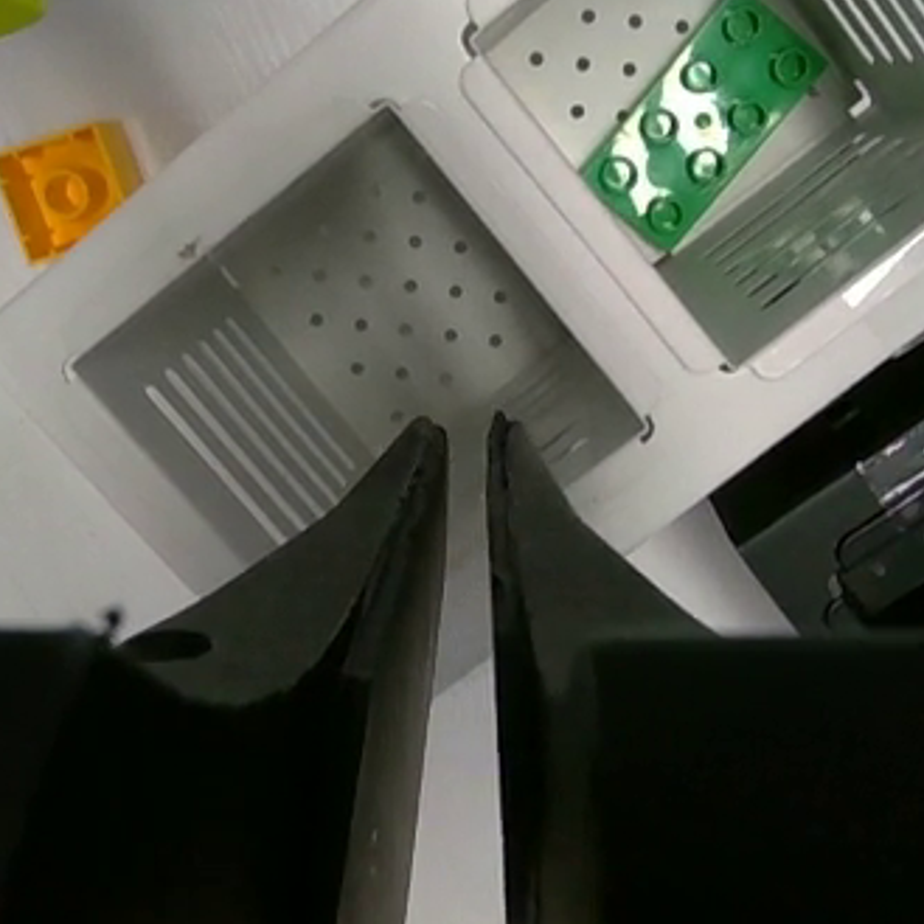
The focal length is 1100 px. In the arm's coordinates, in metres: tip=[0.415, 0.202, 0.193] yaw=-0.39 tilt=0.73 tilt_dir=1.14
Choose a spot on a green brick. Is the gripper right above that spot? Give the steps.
Green brick: pixel (723, 94)
Where the gripper would land: (468, 441)
Offset right in the image ≈ 0.063 m
Offset up in the image ≈ 0.053 m
Image right, in the arm's axes = (cos(yaw), sin(yaw)) = (cos(-0.39), sin(-0.39)) = (0.925, -0.380)
Image up, in the arm's axes = (-sin(yaw), cos(yaw)) = (0.380, 0.925)
Move = offset right · image right + offset up · image up = 0.063 · (0.925, -0.380) + 0.053 · (0.380, 0.925) = (0.078, 0.025) m
Goal = tip + move = (0.415, 0.202) + (0.078, 0.025) = (0.493, 0.227) m
Length of the move = √(0.078² + 0.025²) = 0.082 m
Lined up (within 0.02 m)? 0.082 ≥ 0.02, so no
